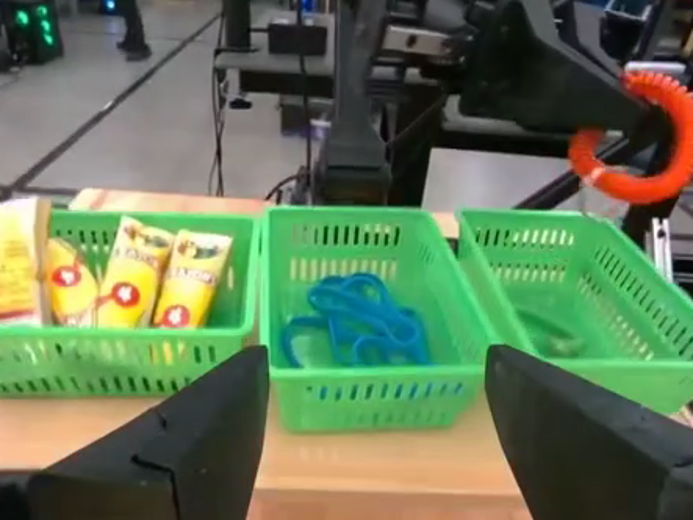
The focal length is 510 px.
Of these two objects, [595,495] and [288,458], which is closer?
[595,495]

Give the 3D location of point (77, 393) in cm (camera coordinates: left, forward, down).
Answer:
(13.8, 25.3, 6.9)

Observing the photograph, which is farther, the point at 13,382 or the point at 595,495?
the point at 13,382

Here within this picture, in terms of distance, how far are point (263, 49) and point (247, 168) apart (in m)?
1.879

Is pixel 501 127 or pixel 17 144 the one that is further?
pixel 17 144

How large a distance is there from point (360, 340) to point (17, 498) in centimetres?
25.7

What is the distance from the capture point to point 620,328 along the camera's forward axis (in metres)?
0.328

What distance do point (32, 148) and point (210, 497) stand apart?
329.5 cm

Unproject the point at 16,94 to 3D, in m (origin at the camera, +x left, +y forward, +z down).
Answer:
(2.270, 3.418, -1.134)

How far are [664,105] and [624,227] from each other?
453 millimetres

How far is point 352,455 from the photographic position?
245 millimetres

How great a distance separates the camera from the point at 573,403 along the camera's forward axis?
76mm

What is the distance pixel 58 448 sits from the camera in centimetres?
23.2

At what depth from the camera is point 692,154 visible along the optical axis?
0.675 ft

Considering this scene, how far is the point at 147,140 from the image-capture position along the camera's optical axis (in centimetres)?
300.6

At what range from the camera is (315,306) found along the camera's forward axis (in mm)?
302

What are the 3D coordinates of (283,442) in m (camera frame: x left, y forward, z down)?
(0.031, 0.247, 0.090)

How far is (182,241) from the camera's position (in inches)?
11.76

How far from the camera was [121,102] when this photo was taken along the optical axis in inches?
137.25

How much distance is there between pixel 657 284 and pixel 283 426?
0.768 ft

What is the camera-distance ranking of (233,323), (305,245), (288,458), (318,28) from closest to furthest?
(288,458) < (233,323) < (305,245) < (318,28)

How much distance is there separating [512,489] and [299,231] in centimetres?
19.4

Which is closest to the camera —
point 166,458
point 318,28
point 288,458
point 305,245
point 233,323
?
point 166,458
